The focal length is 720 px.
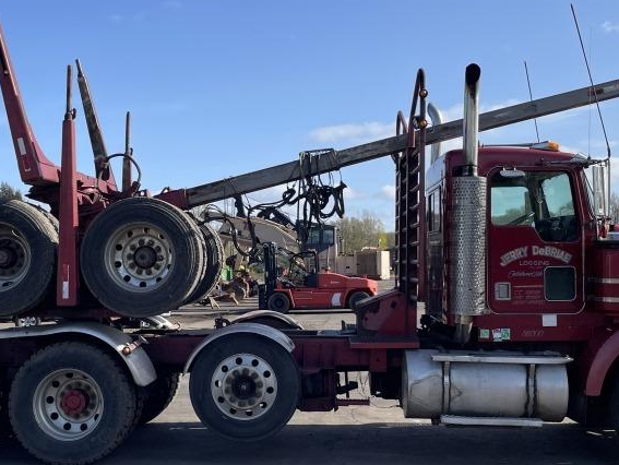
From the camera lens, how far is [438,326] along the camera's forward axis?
8108mm

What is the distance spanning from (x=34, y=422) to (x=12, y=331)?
972 mm

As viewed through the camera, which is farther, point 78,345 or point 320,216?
point 320,216

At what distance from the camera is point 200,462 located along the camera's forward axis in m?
7.07

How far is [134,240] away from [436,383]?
3.35m

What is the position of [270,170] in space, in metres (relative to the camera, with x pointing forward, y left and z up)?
(8.28, 0.46, 0.70)

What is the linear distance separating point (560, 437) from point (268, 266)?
17448 mm

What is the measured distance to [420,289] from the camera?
25.7ft

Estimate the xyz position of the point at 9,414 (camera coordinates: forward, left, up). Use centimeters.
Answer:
(705, 306, -185)

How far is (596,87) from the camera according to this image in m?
8.14

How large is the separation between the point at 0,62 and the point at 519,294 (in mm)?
5861

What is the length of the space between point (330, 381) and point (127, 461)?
2.25 m

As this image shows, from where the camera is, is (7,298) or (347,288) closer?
(7,298)

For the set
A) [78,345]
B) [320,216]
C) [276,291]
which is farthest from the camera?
[276,291]

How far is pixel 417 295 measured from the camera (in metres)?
7.82

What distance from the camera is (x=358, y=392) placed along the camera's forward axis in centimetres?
1157

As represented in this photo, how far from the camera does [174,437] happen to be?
8.19 metres

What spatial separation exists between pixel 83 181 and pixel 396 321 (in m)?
3.70

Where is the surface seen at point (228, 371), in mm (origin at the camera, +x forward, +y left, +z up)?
(7130, 815, -1400)

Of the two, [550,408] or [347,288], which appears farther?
[347,288]

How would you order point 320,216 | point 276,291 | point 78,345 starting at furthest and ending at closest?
1. point 276,291
2. point 320,216
3. point 78,345

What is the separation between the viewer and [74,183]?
23.6 ft

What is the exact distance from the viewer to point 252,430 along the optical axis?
7.04 meters
